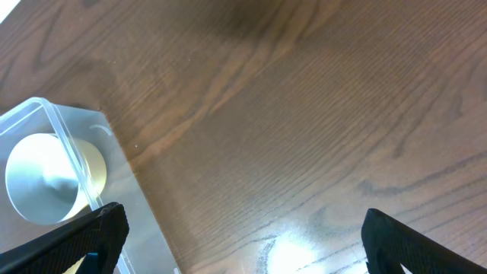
Before grasping the container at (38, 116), should you move the gripper right?
[A] Yes
[B] No
-> [B] No
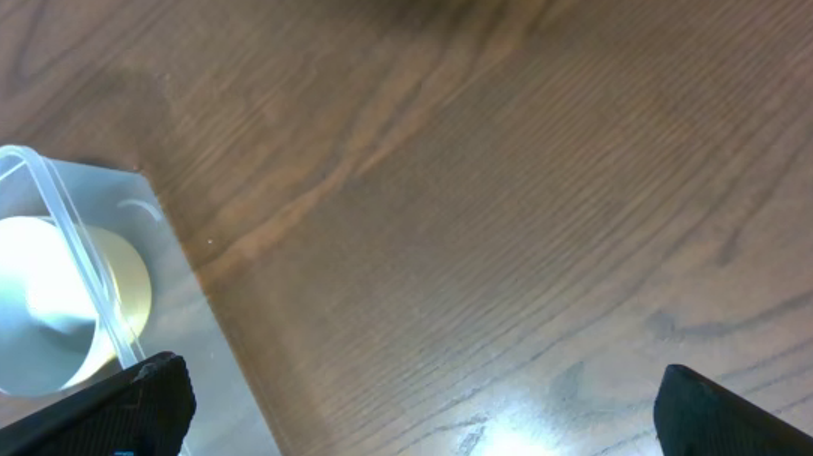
Before grasping the container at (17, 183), should you move the gripper right?
[A] No
[B] Yes
-> [A] No
